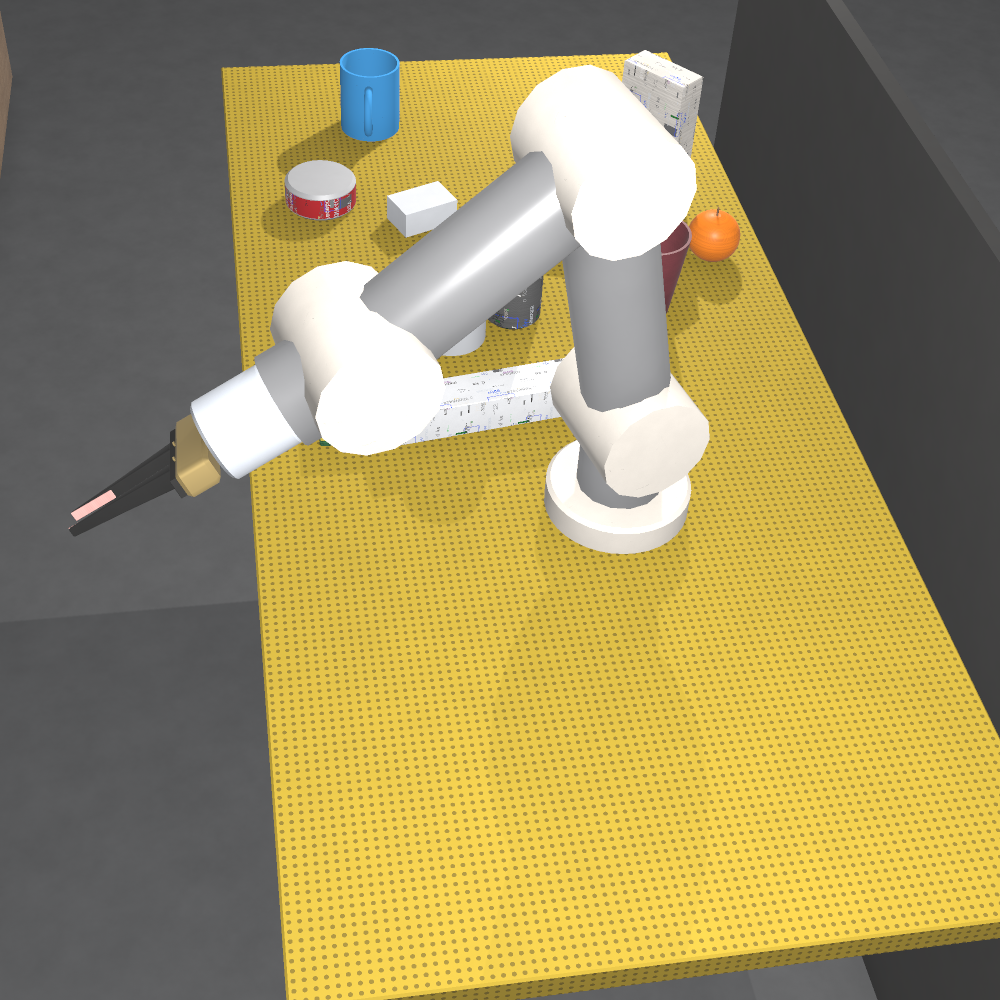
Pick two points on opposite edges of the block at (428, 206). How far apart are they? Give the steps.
Physical size ≈ 8.3 cm
Opposite edges: (388, 218), (456, 199)
Size in the image = √((456 - 388)² + (218 - 199)²) = 71 px
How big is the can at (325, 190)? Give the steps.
Physical size ≈ 8.2 cm
Opposite edges: (285, 190), (355, 190)
Size in the image = 355 - 285 = 70 px
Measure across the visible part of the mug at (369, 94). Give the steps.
Physical size ≈ 7.3 cm
Opposite edges: (340, 94), (398, 94)
Size in the image = 398 - 340 = 58 px
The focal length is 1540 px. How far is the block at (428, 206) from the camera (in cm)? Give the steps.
Distance = focal length × physical size / size in the image = 1540 × 8.3 / 71 = 180.0 cm
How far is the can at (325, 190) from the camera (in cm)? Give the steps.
Distance = focal length × physical size / size in the image = 1540 × 8.2 / 70 = 180.4 cm
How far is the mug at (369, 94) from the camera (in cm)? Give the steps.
Distance = focal length × physical size / size in the image = 1540 × 7.3 / 58 = 193.8 cm
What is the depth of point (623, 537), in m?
1.449
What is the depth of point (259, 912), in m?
1.970
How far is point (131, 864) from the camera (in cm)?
201.0
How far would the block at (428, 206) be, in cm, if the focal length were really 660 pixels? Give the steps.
Distance = focal length × physical size / size in the image = 660 × 8.3 / 71 = 77.2 cm
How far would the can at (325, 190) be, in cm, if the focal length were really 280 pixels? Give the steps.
Distance = focal length × physical size / size in the image = 280 × 8.2 / 70 = 32.8 cm
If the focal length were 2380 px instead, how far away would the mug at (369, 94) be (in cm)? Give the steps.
Distance = focal length × physical size / size in the image = 2380 × 7.3 / 58 = 299.6 cm
